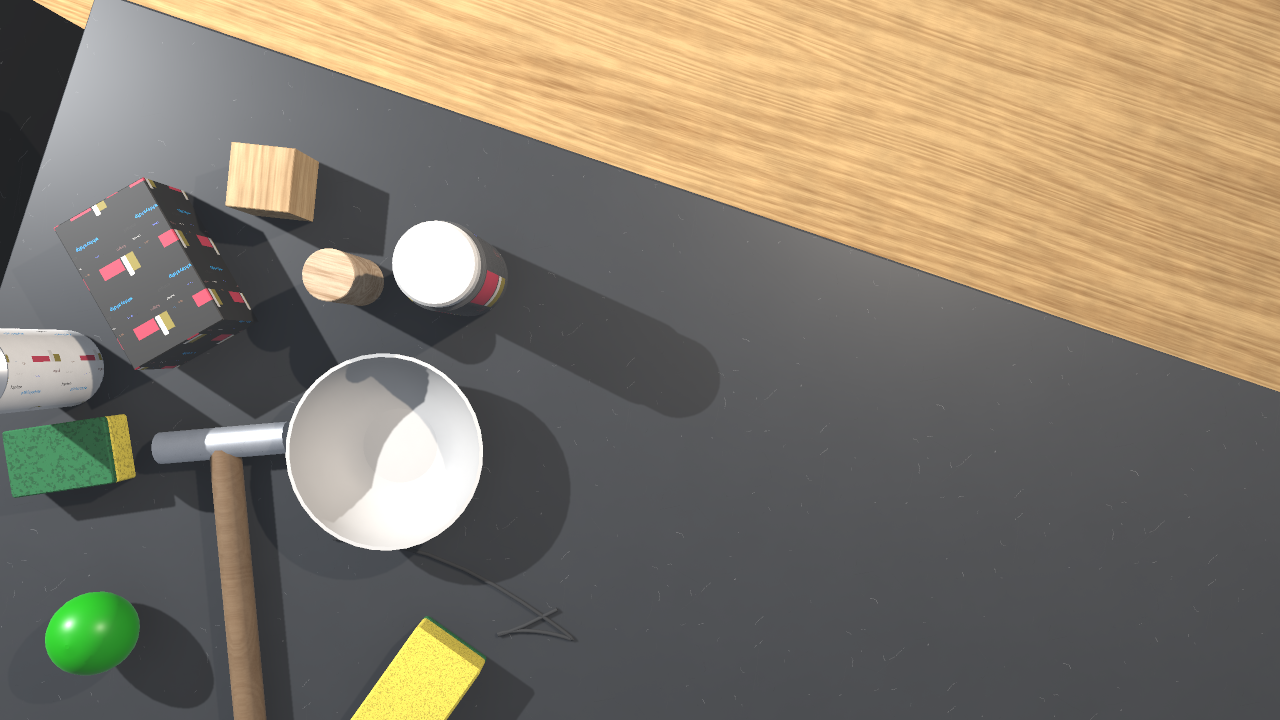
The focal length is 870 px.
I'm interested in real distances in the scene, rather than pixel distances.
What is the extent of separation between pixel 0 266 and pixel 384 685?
77.8 cm

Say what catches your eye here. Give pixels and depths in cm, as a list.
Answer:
- bowl (384, 451): 74.9 cm
- block (272, 181): 69.8 cm

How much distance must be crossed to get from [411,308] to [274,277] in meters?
0.12

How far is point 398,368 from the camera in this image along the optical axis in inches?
28.56

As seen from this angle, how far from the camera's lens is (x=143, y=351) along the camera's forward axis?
68.9 cm

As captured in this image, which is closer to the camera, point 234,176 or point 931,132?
point 234,176

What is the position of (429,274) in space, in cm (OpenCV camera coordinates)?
(-15.1, -6.1, 62.1)

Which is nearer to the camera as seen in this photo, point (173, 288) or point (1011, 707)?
point (173, 288)

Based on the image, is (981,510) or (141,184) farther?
(981,510)

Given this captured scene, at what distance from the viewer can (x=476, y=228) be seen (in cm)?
75.0

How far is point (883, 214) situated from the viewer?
146.4cm

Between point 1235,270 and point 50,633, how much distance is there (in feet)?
5.60

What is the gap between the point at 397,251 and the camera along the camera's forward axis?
2.037 feet

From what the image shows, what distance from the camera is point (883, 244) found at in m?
1.47

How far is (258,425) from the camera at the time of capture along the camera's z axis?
0.73 meters

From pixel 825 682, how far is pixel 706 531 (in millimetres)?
168

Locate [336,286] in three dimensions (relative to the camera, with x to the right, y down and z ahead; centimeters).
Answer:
(-23.6, -5.7, 67.4)

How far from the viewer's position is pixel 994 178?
1463 mm
